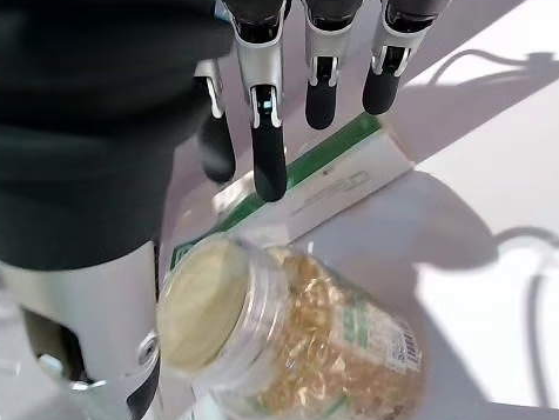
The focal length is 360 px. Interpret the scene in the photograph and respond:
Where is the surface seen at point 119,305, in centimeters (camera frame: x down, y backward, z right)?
(1.7, -6.5, -2.8)

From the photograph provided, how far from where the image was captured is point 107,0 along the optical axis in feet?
0.14

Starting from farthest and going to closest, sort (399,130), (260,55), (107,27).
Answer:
(399,130)
(260,55)
(107,27)

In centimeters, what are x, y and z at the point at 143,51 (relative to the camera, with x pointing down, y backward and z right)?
(-2.0, -4.6, -1.7)

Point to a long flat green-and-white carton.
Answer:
(328, 178)

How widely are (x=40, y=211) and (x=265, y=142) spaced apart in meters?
0.10

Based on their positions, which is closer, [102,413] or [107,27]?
[107,27]

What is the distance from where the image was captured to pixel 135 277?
0.07 m

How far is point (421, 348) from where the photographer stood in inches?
5.54

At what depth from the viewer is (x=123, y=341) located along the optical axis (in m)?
0.07

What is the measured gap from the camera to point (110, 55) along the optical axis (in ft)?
0.14

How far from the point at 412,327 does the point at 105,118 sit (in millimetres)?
140

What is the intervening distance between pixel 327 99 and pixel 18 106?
0.12m

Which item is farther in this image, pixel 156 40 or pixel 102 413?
pixel 102 413

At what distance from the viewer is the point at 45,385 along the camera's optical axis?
260 millimetres

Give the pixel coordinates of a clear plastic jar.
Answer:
(294,342)

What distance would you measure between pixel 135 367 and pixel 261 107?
0.10 m

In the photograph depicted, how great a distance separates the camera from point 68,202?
0.05 meters

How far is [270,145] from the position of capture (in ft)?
0.48
